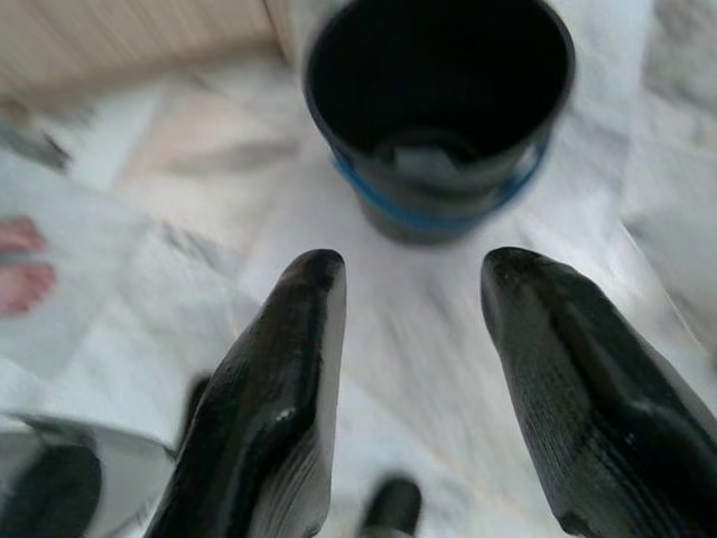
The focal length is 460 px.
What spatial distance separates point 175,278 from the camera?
29.79 inches

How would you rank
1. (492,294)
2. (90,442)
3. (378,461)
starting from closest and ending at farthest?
1. (492,294)
2. (90,442)
3. (378,461)

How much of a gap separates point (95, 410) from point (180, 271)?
24.6cm

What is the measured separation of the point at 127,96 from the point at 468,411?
2.823 ft

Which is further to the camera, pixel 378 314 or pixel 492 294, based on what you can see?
pixel 378 314

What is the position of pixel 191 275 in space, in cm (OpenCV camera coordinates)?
(-27.6, 2.1, 75.5)

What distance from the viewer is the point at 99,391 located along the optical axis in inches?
27.88

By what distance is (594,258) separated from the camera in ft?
2.267

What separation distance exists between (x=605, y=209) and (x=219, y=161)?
662mm

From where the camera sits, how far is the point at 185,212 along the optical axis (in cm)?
80.3

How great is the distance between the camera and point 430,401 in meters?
0.644

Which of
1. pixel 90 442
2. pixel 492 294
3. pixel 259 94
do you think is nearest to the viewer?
pixel 492 294

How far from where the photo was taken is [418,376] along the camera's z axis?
0.658 meters

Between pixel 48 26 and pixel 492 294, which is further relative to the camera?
pixel 48 26

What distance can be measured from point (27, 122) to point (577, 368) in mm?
1140

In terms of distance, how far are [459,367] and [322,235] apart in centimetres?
30.0

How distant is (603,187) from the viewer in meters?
0.722

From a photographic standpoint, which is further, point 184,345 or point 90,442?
point 184,345

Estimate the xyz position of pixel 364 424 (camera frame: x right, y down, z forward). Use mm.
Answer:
(11, 229, 646)

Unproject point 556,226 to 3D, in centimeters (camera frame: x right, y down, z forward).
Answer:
(31.1, -5.6, 71.1)

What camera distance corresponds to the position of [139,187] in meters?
0.837

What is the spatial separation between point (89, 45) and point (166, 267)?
15.44 inches

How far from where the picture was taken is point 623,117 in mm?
756
